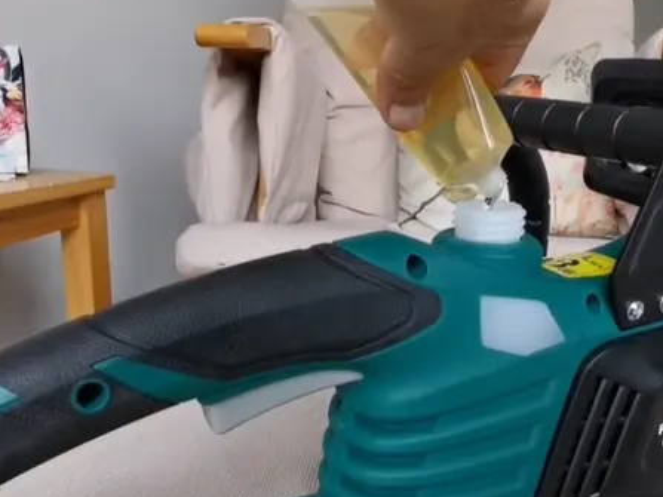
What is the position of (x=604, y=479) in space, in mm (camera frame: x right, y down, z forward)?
(151, 128, 481)

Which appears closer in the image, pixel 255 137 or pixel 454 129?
pixel 454 129

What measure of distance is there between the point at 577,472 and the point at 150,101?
1.50m

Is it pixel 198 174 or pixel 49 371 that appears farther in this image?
pixel 198 174

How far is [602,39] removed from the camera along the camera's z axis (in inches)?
64.3

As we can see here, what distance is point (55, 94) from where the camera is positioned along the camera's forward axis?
5.51ft

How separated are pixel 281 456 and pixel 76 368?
24cm

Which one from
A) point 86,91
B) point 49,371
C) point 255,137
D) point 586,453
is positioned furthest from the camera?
point 86,91

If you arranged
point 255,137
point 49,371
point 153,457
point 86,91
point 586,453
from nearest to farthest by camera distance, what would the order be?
point 49,371 → point 586,453 → point 153,457 → point 255,137 → point 86,91

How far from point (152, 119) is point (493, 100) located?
140 cm

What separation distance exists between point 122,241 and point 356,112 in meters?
0.58

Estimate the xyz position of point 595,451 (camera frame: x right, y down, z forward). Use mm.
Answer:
(144, 111, 477)

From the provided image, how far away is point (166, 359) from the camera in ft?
1.27

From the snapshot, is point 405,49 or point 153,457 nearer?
point 405,49

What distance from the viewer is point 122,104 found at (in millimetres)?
1781

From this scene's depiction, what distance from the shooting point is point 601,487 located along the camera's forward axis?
0.48 metres

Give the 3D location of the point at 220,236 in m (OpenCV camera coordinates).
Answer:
(-0.15, -0.02, 1.21)

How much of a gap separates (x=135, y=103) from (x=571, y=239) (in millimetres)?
937

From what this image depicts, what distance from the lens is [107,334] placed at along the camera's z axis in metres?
0.39

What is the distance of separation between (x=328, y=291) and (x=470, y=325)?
8 centimetres

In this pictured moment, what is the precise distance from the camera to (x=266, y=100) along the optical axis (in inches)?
50.2

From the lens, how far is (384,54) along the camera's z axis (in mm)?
401

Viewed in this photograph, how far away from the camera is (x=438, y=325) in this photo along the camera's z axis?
432 millimetres
